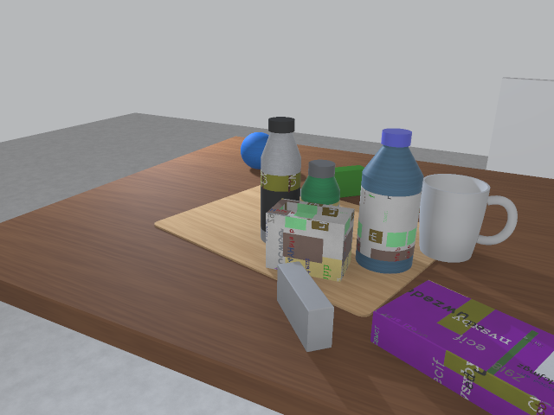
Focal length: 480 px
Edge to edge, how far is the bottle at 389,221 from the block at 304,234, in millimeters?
Around 7 mm
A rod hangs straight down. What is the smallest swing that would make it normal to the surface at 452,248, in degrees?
Around 83 deg
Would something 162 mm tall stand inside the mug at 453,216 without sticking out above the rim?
No
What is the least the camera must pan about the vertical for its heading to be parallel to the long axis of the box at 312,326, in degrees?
Around 18 deg
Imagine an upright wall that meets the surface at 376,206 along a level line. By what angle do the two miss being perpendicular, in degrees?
Around 90 deg
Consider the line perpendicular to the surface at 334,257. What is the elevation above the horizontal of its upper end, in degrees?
Around 0 deg
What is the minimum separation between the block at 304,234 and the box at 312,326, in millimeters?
Around 41 mm
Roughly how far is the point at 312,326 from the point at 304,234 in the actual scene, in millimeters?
Around 127 mm
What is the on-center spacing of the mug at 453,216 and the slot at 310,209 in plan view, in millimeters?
Around 168 mm
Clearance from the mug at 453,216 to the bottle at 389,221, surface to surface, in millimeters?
Around 15 mm
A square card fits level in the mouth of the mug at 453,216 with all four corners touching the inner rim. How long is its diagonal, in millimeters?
Around 67 mm
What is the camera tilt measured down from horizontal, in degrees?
Around 21 deg
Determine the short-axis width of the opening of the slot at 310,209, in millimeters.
Around 24 mm
